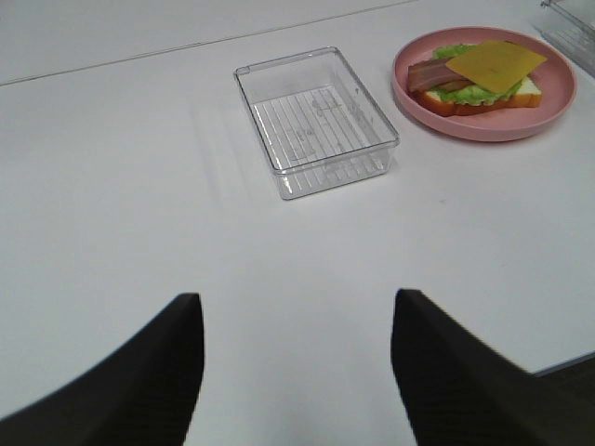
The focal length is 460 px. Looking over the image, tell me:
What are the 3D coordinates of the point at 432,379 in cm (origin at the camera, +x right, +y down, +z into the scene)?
(2.8, 3.6, 9.3)

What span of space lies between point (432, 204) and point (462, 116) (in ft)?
0.47

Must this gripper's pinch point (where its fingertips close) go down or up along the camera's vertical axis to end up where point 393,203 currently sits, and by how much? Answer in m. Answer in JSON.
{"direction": "up", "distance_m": 0.030}

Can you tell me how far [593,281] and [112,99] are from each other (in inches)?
22.66

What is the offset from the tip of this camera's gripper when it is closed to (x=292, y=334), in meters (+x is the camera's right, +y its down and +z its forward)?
(-0.003, 0.077, 0.256)

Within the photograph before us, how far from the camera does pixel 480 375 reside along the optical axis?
0.08 m

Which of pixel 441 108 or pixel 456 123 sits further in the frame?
pixel 441 108

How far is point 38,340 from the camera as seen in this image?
0.39 metres

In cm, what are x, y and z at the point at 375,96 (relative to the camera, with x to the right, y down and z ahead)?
(10.1, -13.6, 58.5)

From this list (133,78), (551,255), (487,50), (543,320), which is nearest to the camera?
(543,320)

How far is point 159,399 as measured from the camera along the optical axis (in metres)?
0.09

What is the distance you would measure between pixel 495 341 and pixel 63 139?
514 mm

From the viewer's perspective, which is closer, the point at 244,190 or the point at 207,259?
the point at 207,259

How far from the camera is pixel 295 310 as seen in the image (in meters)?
0.39

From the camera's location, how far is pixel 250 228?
45.5 centimetres

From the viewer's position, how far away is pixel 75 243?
1.488ft

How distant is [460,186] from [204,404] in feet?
1.05

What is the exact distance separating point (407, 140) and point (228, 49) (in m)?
0.31

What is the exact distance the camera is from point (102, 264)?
17.12 inches

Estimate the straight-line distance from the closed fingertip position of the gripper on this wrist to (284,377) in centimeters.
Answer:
25.5

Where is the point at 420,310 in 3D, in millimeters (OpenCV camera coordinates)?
(28, 24, 103)

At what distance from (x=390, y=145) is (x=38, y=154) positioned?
40.7 centimetres

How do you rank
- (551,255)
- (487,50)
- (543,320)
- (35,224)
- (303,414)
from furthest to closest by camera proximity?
(487,50) > (35,224) > (551,255) > (543,320) > (303,414)

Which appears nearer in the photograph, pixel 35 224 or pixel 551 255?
pixel 551 255

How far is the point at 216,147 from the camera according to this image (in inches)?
21.17

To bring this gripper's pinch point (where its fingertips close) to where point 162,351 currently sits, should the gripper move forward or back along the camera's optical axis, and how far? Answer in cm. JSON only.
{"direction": "back", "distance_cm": 3.3}

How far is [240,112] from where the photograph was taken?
1.898 ft
